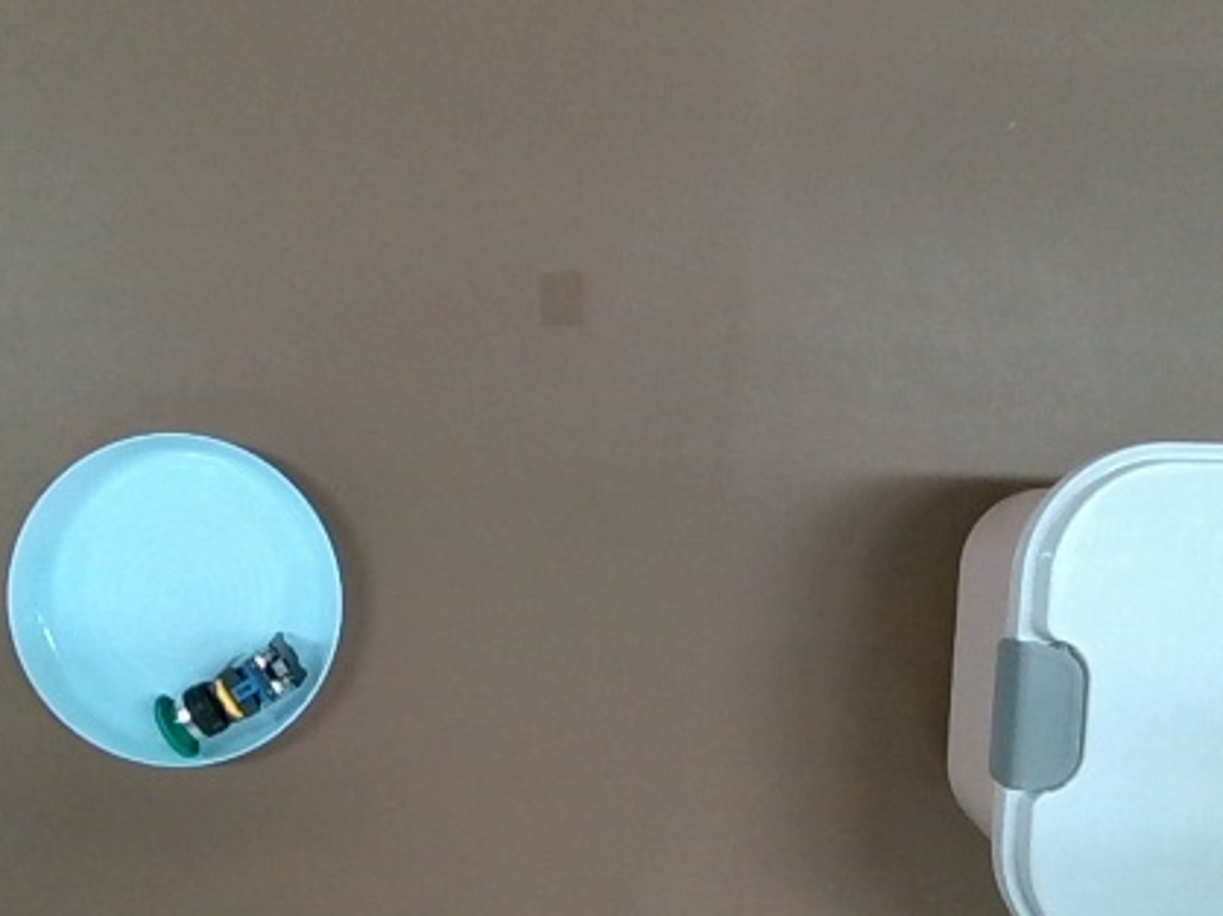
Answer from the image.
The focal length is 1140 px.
the light-blue plate @ (130, 580) distance from lens (inches): 25.0
the light-blue plate @ (130, 580) width estimate (inches): 7.4
